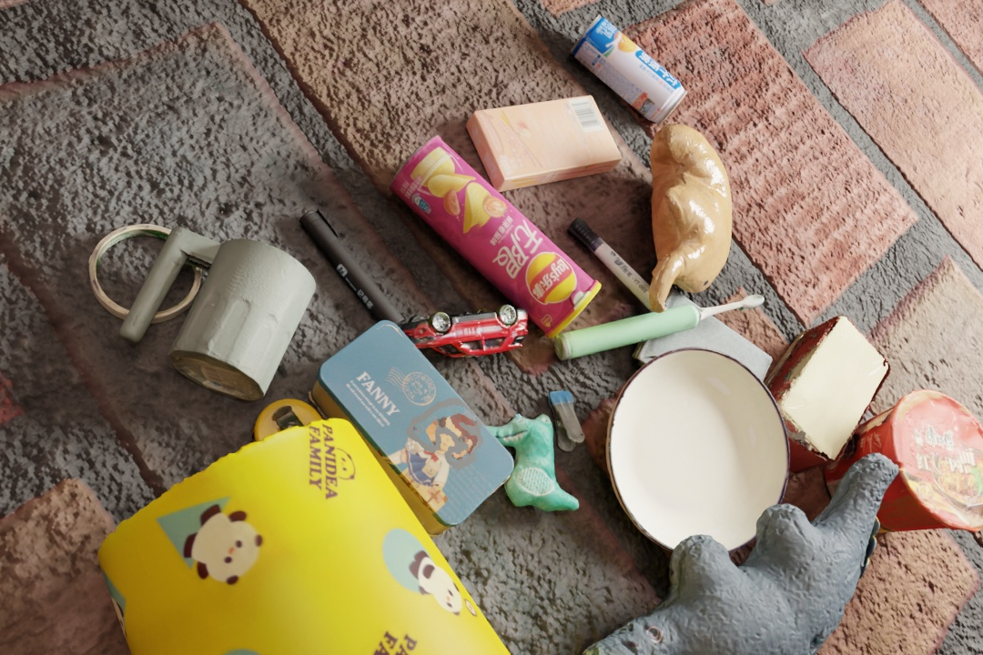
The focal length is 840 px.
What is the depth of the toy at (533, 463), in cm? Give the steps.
Edge pixels: (517, 413), (549, 511)
Physical span across the view ≈ 9.1 cm
Apparent span = sqrt((549 - 517)^2 + (511 - 413)^2) = 103 px
Distance from the camera = focal length * physical span / apparent span = 840 * 9.1 / 103 = 74.2 cm
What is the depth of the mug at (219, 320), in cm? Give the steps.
Edge pixels: (148, 271), (290, 341)
Physical span across the view ≈ 12.5 cm
Apparent span = sqrt((290 - 148)^2 + (341 - 271)^2) = 158 px
Distance from the camera = focal length * physical span / apparent span = 840 * 12.5 / 158 = 66.5 cm
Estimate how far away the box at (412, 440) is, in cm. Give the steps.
Edge pixels: (341, 348), (482, 504)
Physical span across the view ≈ 17.4 cm
Apparent span = sqrt((482 - 341)^2 + (504 - 348)^2) = 210 px
Distance from the camera = focal length * physical span / apparent span = 840 * 17.4 / 210 = 69.6 cm
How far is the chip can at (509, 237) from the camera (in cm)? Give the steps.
Edge pixels: (409, 158), (579, 315)
Physical span across the view ≈ 21.8 cm
Apparent span = sqrt((579 - 409)^2 + (315 - 158)^2) = 231 px
Distance from the camera = focal length * physical span / apparent span = 840 * 21.8 / 231 = 79.3 cm
